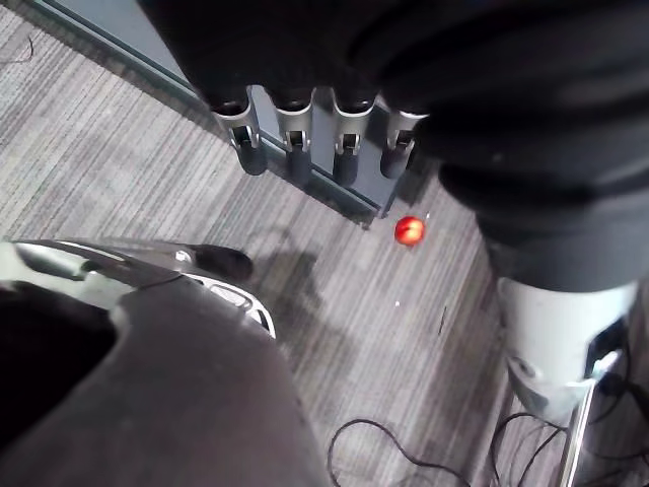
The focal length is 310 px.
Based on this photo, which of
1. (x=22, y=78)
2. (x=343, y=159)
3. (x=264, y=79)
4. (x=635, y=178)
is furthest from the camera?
(x=22, y=78)

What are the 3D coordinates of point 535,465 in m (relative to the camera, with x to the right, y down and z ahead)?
(0.479, 0.504, 0.724)

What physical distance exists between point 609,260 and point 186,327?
0.403 feet

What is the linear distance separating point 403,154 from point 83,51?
65.8cm

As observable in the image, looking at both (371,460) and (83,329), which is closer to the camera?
(83,329)

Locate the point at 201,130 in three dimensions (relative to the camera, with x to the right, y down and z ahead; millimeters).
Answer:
(-241, -223, 562)

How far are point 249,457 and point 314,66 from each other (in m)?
0.099

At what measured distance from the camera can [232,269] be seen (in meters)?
0.543

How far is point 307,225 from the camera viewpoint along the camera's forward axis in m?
0.605

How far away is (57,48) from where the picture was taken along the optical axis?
0.509m

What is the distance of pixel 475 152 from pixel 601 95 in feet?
0.067

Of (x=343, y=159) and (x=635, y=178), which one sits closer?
(x=635, y=178)

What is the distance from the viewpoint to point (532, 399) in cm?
11.1

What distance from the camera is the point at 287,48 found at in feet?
0.230

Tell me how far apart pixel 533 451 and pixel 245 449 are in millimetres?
926

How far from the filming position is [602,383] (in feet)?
2.551

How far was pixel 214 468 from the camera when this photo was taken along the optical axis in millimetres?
68

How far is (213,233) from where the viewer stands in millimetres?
558

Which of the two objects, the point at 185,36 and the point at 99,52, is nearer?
the point at 185,36

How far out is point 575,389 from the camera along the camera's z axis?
0.101 meters

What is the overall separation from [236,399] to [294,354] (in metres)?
0.518

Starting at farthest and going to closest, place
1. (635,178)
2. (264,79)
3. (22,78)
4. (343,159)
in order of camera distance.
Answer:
1. (22,78)
2. (343,159)
3. (264,79)
4. (635,178)

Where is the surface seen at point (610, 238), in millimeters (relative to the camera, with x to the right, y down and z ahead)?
(57, -3, 64)
